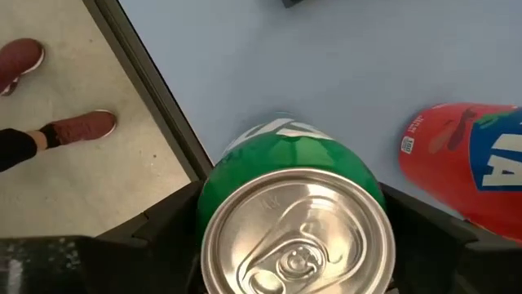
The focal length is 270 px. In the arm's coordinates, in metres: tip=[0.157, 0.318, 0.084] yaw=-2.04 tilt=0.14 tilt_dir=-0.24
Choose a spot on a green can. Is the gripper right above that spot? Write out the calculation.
Green can: pixel (298, 237)
Where the gripper would land: (290, 193)
Gap right in the image ≈ 0.000 m
Gap up in the image ≈ 0.003 m
Image right, in the arm's axes = (cos(yaw), sin(yaw)) = (cos(-2.04), sin(-2.04)) = (-0.452, -0.892)
Image up, in the arm's axes = (-sin(yaw), cos(yaw)) = (0.892, -0.452)
Move = gap right × image right + gap up × image up = 0.000 × (-0.452, -0.892) + 0.003 × (0.892, -0.452) = (0.003, -0.001) m
New position = tip + move = (0.157, 0.318) + (0.003, -0.001) = (0.160, 0.317) m
Distance to move = √(0.003² + (-0.001)²) = 0.003 m
Lined up (within 0.02 m)? 0.003 < 0.02, so yes
